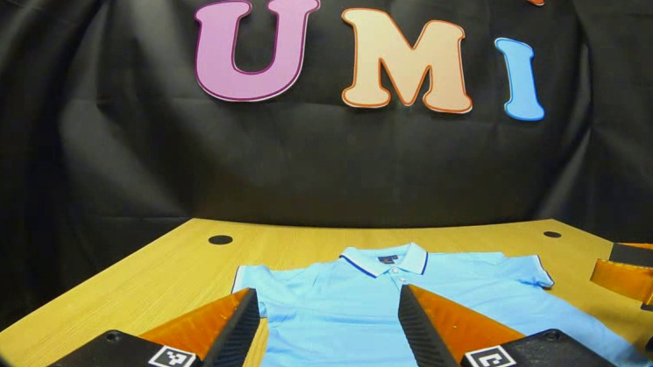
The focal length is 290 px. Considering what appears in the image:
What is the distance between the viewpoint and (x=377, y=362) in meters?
0.22

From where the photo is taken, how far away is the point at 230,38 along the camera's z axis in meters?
0.58

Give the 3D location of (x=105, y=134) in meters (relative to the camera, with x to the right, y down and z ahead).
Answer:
(-0.616, -0.148, 0.590)

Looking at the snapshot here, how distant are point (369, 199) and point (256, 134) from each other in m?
0.31

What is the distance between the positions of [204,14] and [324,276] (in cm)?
77.0

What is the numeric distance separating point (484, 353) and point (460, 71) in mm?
715

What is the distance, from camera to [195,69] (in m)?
0.59

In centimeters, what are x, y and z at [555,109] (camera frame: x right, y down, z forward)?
(67.4, -24.0, 59.4)

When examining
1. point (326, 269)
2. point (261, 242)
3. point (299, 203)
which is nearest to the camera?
point (326, 269)

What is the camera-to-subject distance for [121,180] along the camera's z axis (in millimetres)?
605

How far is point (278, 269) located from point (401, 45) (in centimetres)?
62.2

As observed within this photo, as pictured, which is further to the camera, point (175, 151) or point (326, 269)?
point (175, 151)

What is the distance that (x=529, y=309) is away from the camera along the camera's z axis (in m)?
0.26

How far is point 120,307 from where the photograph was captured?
0.26 metres

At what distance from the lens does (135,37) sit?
56.6 cm

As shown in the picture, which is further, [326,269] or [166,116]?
[166,116]

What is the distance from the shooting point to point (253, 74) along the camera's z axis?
1.936 feet

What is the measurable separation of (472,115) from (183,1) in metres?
0.88

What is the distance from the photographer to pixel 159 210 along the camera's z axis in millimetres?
635

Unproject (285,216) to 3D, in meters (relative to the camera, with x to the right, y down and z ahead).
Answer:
(-0.099, 0.091, 0.662)

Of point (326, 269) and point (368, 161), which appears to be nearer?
point (326, 269)

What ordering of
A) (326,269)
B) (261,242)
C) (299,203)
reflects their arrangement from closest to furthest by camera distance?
(326,269) < (261,242) < (299,203)

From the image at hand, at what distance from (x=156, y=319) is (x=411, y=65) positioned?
74.0cm
